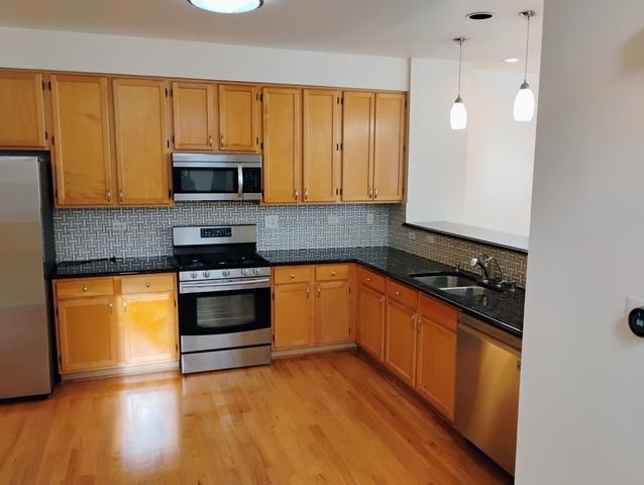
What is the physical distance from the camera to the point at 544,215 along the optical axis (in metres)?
1.98

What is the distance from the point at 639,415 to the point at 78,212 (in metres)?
4.10

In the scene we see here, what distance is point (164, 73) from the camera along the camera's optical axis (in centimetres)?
400

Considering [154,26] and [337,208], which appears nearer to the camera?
[154,26]

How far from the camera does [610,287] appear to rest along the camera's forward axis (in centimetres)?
172

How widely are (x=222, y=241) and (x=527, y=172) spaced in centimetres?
325

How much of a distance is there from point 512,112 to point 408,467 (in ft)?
12.7

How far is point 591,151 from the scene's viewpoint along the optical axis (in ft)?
5.81

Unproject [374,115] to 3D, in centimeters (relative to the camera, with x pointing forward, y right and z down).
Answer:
(467, 48, -115)

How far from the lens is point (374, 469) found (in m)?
2.86

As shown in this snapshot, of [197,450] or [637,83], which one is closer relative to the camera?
[637,83]

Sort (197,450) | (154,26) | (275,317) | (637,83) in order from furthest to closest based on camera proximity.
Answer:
1. (275,317)
2. (154,26)
3. (197,450)
4. (637,83)

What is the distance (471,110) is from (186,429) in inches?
157

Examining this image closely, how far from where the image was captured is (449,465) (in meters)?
2.92

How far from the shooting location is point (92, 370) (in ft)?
13.1

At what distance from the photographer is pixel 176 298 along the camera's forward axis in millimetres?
4098

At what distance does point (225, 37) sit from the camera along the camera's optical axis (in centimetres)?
391

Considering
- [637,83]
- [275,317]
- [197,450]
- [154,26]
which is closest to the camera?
[637,83]

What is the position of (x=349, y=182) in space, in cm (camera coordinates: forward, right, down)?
(470, 25, -55)

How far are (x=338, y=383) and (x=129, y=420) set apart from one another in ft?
5.02

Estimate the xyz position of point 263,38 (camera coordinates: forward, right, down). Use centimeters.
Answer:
(392, -44, -155)

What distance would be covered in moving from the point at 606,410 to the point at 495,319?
3.19 feet

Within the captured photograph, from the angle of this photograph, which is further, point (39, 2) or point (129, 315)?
point (129, 315)
